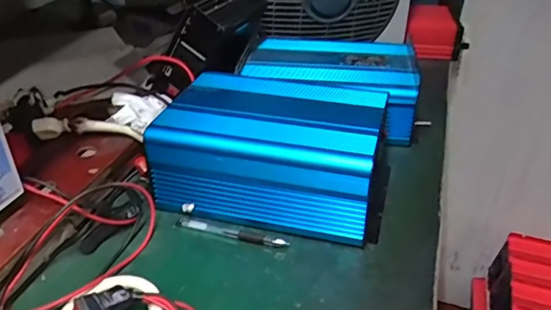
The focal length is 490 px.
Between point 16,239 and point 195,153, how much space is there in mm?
193

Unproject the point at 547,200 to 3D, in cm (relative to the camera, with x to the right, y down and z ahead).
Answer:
(55.4, 9.2, 100.0)

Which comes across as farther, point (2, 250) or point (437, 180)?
point (437, 180)

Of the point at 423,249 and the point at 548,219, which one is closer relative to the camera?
the point at 423,249

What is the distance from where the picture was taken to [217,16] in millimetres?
778

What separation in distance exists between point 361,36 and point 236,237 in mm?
426

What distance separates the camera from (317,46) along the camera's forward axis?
0.774 metres

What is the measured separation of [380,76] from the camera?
2.350 feet

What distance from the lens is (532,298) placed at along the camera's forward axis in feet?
3.006

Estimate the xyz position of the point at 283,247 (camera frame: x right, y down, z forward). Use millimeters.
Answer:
(9, 101, 536)

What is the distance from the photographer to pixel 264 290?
490mm

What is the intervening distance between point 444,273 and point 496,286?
0.230m

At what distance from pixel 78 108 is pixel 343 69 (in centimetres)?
38.1

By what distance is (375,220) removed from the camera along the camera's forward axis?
56.8 centimetres

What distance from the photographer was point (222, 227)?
1.852 feet

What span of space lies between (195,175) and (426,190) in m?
0.296

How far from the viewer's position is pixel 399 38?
31.71 inches

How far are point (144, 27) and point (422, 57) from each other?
0.537m

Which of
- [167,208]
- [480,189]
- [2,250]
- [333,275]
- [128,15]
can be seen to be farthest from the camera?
[480,189]

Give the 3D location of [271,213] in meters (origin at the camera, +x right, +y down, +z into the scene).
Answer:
(-0.005, 0.065, 0.548)

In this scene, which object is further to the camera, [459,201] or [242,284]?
[459,201]

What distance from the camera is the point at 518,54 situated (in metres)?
0.569

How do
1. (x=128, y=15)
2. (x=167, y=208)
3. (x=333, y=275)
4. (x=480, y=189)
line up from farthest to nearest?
1. (x=480, y=189)
2. (x=128, y=15)
3. (x=167, y=208)
4. (x=333, y=275)
